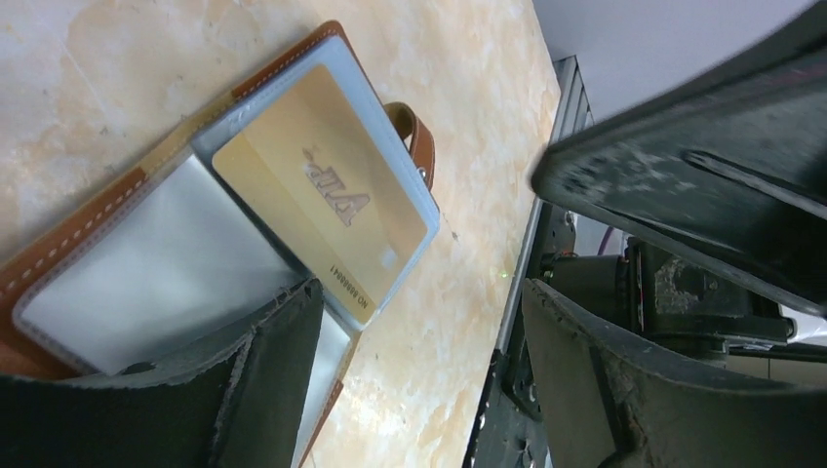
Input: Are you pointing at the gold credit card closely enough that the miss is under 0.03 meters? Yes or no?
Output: No.
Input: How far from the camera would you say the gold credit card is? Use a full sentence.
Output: Judging by eye, the gold credit card is 0.142 meters from the camera.
